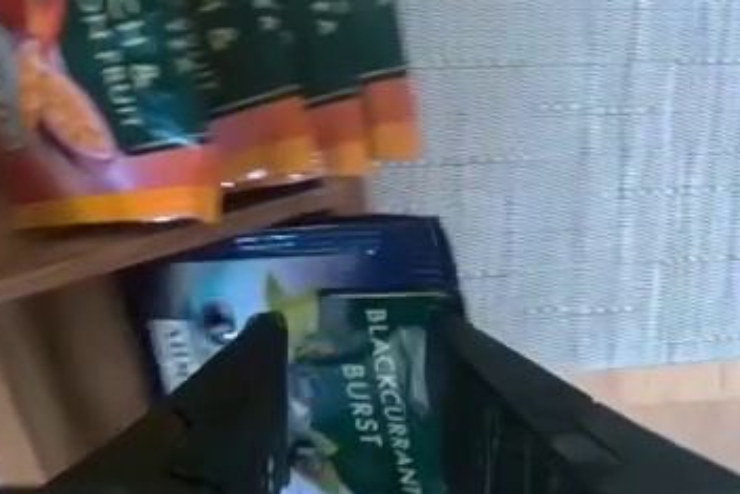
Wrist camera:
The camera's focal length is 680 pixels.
measured fingertip distance to the blackcurrant sachet near (x=337, y=394) (cm): 1.1
